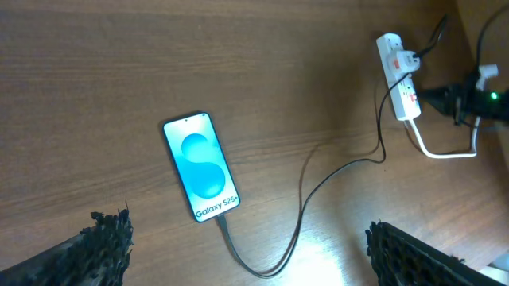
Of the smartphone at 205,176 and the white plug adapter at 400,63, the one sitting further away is the white plug adapter.
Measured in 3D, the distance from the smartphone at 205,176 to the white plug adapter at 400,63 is 19.0 in.
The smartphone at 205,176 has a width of 2.8 in.
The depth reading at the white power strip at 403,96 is 23.2 in.
